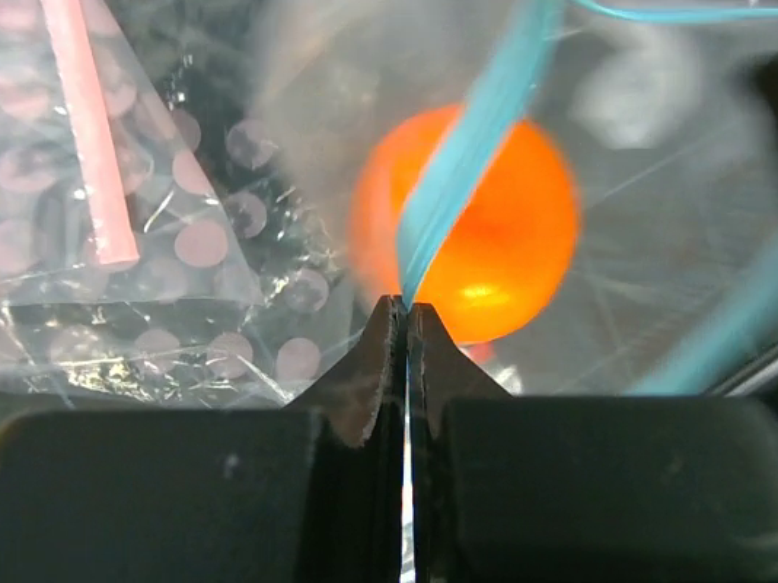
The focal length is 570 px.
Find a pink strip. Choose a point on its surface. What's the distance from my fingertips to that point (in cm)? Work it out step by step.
Where the fingertips would meet: at (406, 309), depth ≈ 14.9 cm
Pink strip: at (115, 244), depth ≈ 28.0 cm
Ahead = object depth - fingertip depth = 28.0 - 14.9 = 13.1 cm
Right of the fingertips ≈ -14.6 cm
Down from the fingertips ≈ -1.6 cm
Total distance = √(ahead² + right² + down²) = √(13.1² + (-14.6)² + (-1.6)²) = 19.7 cm
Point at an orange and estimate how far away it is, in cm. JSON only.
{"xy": [497, 271], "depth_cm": 18.5}
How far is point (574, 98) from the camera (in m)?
0.377
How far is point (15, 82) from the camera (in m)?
0.275
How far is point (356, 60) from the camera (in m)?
0.333
